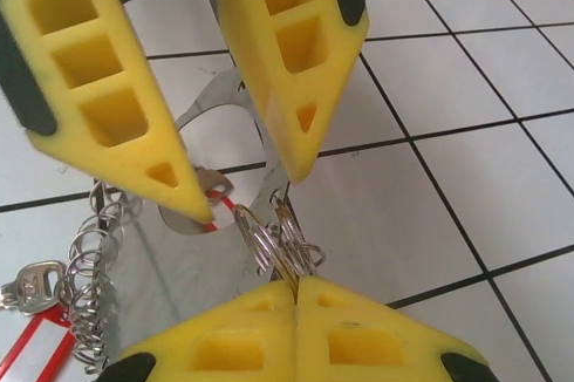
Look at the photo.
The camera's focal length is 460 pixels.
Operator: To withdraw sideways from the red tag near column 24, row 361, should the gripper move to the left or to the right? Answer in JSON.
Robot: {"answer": "right"}
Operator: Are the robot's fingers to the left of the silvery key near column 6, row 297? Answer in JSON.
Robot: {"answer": false}
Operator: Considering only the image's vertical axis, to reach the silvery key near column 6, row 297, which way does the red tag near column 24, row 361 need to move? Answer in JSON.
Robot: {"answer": "up"}
